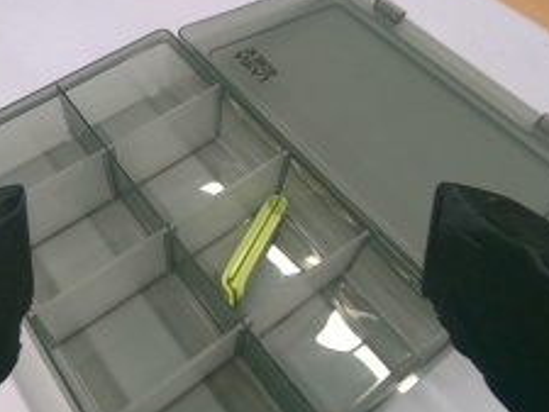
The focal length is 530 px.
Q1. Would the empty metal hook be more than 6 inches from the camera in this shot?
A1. I can't spot any empty metal hook.

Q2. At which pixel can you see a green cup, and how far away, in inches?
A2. There isn't a green cup in this view.

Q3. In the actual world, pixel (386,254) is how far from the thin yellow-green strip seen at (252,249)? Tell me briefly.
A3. Best guess: 2 inches.

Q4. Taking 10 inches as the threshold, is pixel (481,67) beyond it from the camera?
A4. yes

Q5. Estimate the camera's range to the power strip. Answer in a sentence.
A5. The camera can't see the power strip from here.

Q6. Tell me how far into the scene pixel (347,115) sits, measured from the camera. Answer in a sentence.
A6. It's 12 inches away.

